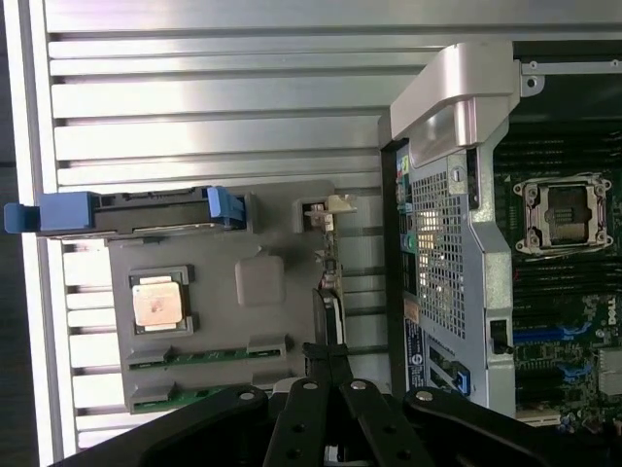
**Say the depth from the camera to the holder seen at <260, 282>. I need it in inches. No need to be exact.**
Approximately 9 inches.

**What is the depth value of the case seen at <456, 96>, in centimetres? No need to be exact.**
It's about 22 centimetres away.

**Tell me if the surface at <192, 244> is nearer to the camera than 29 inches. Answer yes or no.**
Yes.

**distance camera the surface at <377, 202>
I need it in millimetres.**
383 millimetres, roughly.

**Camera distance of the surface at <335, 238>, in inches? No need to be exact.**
Around 12 inches.

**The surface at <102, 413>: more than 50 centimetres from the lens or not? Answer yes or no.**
No.

